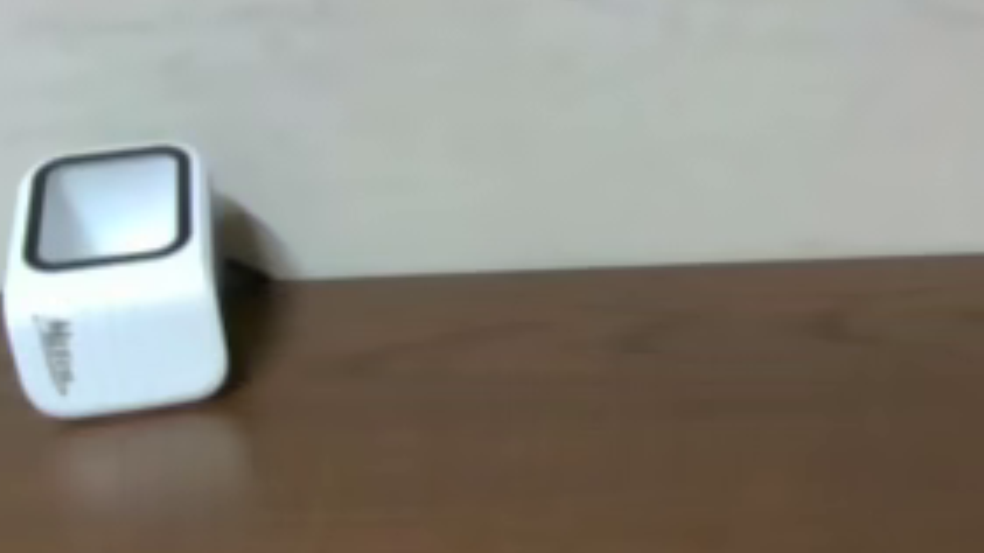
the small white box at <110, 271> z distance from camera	47.1 centimeters.
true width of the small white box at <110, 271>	8.5 centimeters.
